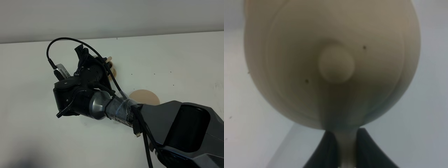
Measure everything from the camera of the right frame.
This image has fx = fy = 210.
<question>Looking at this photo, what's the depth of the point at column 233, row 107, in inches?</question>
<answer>10.6 in</answer>
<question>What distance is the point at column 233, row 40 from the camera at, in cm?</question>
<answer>17.8 cm</answer>
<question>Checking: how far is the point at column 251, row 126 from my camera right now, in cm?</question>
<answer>35.9 cm</answer>
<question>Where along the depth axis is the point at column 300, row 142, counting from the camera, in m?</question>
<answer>0.559 m</answer>
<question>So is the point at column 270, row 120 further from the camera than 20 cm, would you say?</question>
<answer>yep</answer>
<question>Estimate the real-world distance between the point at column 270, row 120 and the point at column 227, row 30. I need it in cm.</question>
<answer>26.4 cm</answer>
